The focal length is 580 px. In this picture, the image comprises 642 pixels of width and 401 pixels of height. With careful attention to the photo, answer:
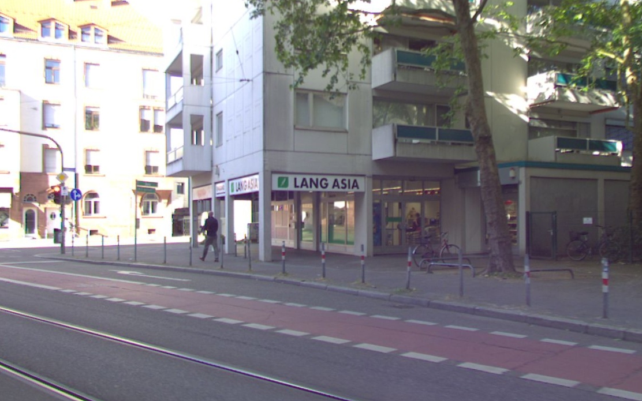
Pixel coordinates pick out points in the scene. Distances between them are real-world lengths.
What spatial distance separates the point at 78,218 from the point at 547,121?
37.2 metres

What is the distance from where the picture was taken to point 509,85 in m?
25.8

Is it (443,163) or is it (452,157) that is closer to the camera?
(452,157)

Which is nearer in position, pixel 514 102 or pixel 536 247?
pixel 536 247

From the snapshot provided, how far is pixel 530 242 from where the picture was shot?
2061 centimetres

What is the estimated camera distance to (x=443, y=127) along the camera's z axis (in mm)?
24412

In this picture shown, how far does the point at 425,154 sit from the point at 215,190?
10366mm

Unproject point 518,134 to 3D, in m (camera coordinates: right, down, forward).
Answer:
(8.91, -2.91, 25.92)

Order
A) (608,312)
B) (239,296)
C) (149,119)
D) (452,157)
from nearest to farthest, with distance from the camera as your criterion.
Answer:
1. (608,312)
2. (239,296)
3. (452,157)
4. (149,119)

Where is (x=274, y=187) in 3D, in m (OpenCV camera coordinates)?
(-1.66, -0.46, 20.94)

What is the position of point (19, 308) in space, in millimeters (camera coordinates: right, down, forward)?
(-5127, 1801, 9792)

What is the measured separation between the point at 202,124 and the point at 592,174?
708 inches

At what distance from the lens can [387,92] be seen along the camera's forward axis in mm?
23076

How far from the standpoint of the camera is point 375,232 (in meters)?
23.7

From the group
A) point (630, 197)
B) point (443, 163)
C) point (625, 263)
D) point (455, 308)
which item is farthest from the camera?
point (443, 163)

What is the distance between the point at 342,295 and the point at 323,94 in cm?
1102

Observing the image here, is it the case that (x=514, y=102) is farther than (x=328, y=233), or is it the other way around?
(x=328, y=233)

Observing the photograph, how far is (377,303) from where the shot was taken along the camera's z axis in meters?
11.4

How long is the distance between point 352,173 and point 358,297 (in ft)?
33.6

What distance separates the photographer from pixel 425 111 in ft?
79.6

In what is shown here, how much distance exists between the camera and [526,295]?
1122 cm

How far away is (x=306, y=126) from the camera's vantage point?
2170 centimetres

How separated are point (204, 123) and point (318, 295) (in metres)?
16.4
